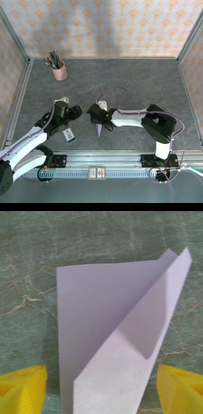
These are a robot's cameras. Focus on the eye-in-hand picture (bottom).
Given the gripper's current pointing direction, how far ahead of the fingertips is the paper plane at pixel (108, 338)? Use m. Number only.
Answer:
0.020
